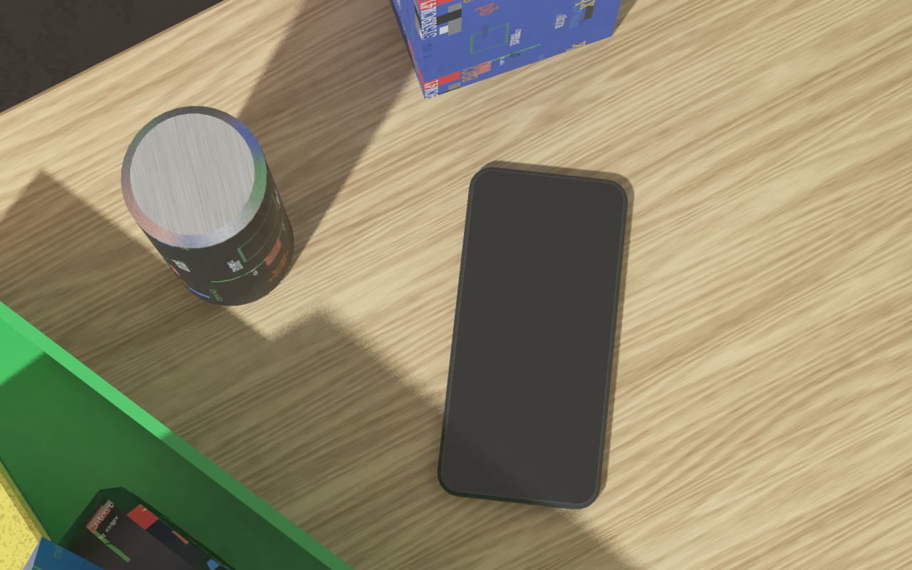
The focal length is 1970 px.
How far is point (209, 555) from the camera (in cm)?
76.2
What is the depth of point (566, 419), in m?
0.823
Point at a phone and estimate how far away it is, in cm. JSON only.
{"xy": [533, 338], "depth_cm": 82.9}
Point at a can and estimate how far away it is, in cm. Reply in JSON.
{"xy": [209, 204], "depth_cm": 71.0}
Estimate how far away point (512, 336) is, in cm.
82.9
